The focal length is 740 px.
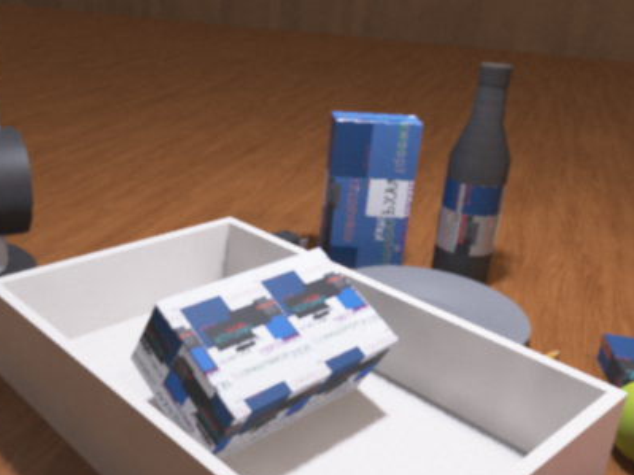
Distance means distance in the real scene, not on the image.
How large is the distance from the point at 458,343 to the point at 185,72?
5.034 ft

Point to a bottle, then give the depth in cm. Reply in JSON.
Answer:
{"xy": [475, 183], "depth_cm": 76.8}

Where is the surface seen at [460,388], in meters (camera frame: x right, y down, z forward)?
(0.106, 0.114, 0.583)

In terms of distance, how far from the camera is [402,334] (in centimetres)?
60.8

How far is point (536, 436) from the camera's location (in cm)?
54.9

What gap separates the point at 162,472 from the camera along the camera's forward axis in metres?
0.418

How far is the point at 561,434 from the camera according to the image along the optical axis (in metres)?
0.455

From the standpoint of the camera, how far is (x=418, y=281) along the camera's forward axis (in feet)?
2.590

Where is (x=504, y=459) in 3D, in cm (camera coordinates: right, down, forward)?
(12.8, 15.5, 54.4)

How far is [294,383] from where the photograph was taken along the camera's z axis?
0.491 m

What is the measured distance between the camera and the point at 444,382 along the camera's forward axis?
59.1 cm

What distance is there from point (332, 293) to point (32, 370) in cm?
23.1

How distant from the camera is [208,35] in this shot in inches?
107.29
